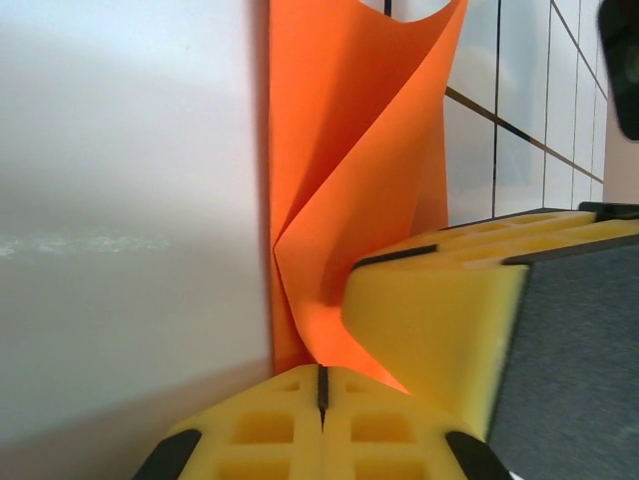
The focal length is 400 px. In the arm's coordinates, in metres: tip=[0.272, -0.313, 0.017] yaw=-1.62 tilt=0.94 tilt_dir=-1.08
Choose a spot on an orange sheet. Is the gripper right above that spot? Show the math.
Orange sheet: at (360, 77)
Where the gripper would land: (323, 386)
Gap right in the picture ≈ 0.020 m
Gap up in the picture ≈ 0.079 m
Picture right, in the arm's axes = (cos(yaw), sin(yaw)) = (cos(-1.62), sin(-1.62)) = (-0.049, -0.999)
Picture up, in the arm's axes = (-sin(yaw), cos(yaw)) = (0.999, -0.049)
Move = gap right × picture right + gap up × picture up = 0.020 × (-0.049, -0.999) + 0.079 × (0.999, -0.049) = (0.078, -0.024) m
New position = tip + move = (0.272, -0.313) + (0.078, -0.024) = (0.350, -0.337) m
Length of the move = √(0.078² + (-0.024)²) = 0.082 m
Lined up (within 0.02 m)? 0.082 ≥ 0.02, so no
